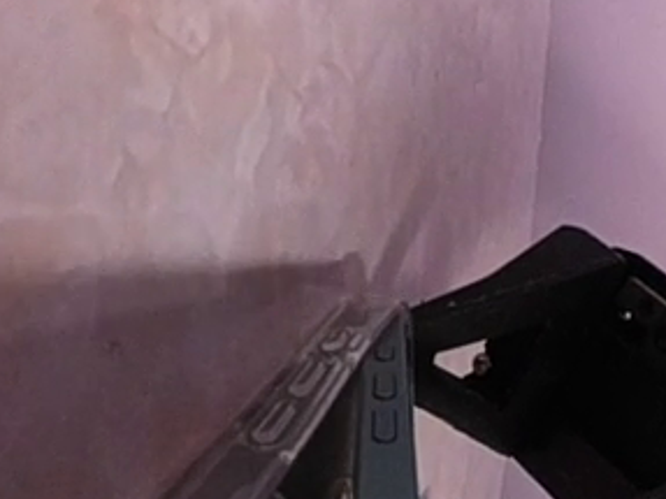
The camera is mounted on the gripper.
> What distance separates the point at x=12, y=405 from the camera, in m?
I'd say 0.067 m.
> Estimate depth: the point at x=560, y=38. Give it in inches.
Maybe 25.6 in.
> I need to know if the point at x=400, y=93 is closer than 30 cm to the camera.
Yes
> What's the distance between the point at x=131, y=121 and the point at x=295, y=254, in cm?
Straight line: 5.3 cm.
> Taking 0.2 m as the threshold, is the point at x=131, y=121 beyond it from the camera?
No
